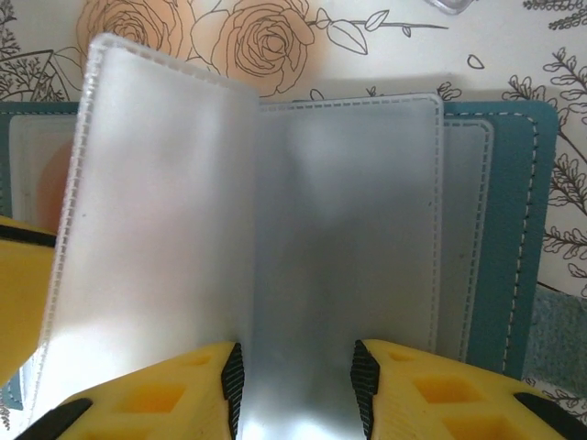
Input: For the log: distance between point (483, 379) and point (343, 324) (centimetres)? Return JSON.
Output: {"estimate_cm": 3}
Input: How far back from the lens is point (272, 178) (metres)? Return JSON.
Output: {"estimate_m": 0.09}
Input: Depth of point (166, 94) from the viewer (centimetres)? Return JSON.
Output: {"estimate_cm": 8}
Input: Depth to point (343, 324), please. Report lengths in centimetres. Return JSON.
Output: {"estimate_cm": 9}
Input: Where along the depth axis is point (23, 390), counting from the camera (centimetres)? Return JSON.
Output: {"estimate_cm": 12}
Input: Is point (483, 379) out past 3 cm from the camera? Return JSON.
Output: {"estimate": true}
